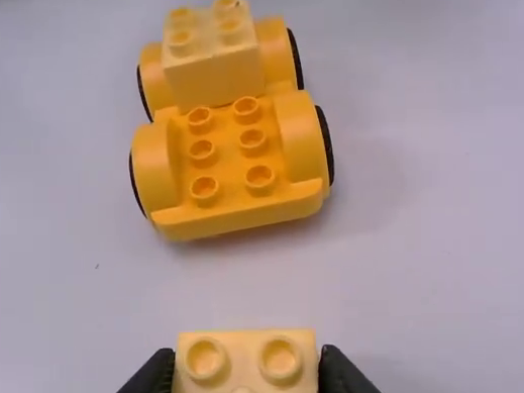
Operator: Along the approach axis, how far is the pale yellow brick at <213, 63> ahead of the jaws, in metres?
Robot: 0.066 m.
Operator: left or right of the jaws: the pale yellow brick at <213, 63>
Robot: Left.
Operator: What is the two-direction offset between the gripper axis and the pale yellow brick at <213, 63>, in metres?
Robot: Left 0.011 m / up 0.064 m.
